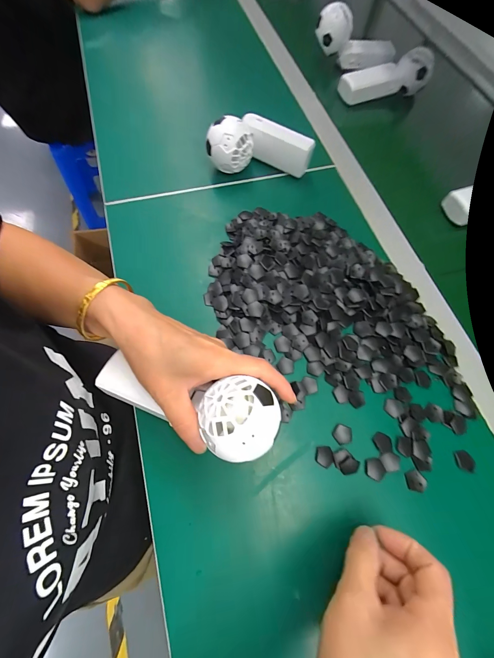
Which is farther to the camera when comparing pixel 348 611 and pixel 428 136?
pixel 428 136

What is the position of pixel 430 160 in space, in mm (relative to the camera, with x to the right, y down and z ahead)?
(488, -448, 686)

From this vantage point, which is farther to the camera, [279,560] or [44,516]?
[279,560]

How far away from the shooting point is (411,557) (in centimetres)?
18.4

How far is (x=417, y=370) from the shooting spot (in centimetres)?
28.8

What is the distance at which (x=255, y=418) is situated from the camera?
0.18 meters

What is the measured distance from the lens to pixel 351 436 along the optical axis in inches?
10.24

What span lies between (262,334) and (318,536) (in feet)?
0.64

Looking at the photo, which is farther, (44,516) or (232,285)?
(232,285)

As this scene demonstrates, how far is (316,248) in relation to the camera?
1.093 feet

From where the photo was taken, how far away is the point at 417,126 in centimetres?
59.0

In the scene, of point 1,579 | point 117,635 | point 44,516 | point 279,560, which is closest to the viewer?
point 1,579

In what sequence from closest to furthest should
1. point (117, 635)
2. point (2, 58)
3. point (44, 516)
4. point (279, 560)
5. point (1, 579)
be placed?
point (1, 579)
point (44, 516)
point (279, 560)
point (2, 58)
point (117, 635)

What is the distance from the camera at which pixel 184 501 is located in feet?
0.77

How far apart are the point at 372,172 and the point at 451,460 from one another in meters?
0.72

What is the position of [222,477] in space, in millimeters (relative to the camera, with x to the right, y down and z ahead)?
(-23, 141, 244)

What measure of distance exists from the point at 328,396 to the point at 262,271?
160 mm

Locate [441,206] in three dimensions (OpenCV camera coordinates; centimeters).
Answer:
(29.0, -18.3, 38.5)

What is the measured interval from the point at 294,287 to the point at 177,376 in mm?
183

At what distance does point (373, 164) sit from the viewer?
671 mm

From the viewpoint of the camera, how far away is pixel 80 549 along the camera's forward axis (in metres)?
0.17

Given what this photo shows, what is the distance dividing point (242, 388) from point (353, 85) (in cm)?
59.6

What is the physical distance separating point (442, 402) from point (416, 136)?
26.03 inches
